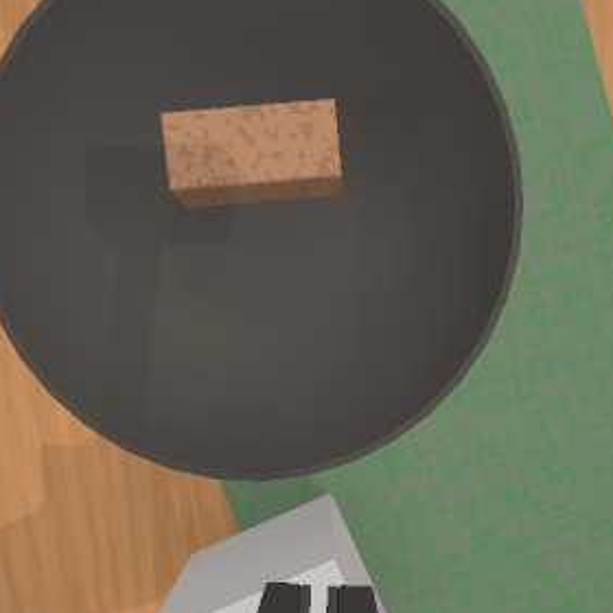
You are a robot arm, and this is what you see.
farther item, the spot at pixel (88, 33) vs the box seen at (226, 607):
The spot at pixel (88, 33)
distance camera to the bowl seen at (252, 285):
31 cm
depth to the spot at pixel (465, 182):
28 cm
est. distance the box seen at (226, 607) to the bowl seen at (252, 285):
14 cm
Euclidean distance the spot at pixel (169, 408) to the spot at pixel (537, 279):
17 cm
